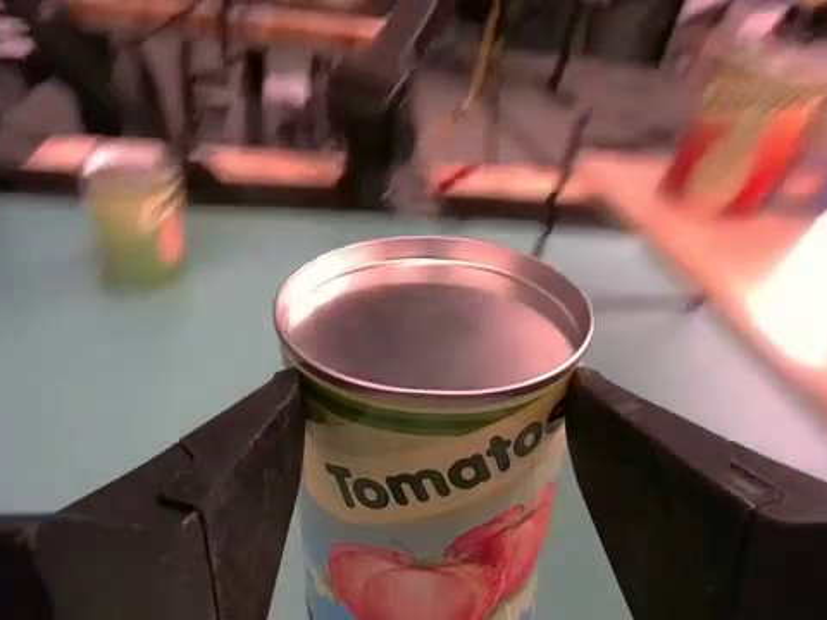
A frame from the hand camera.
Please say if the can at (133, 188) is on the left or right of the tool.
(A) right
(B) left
B
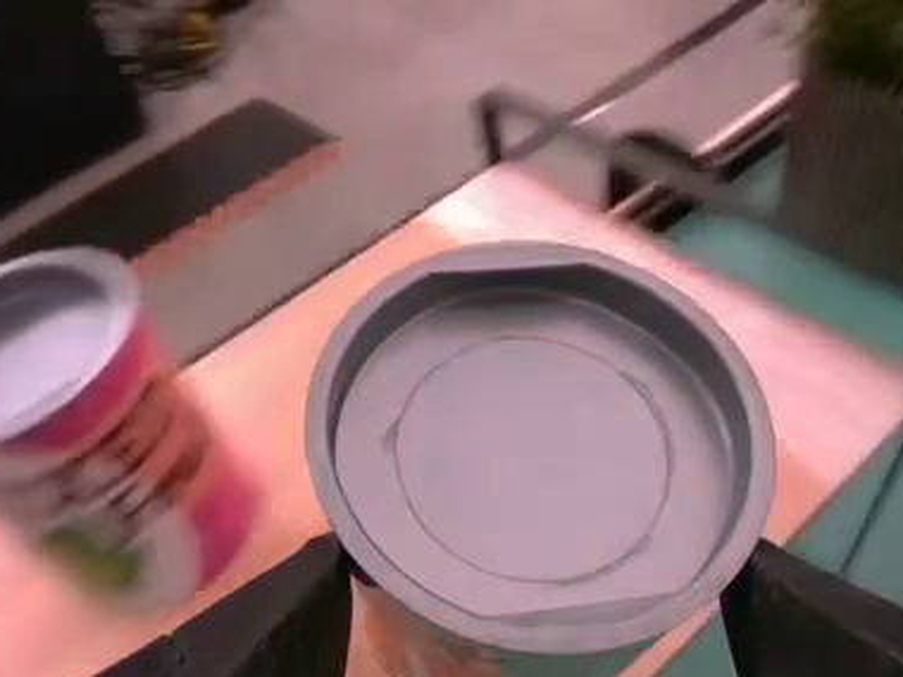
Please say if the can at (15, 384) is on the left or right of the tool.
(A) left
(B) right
A
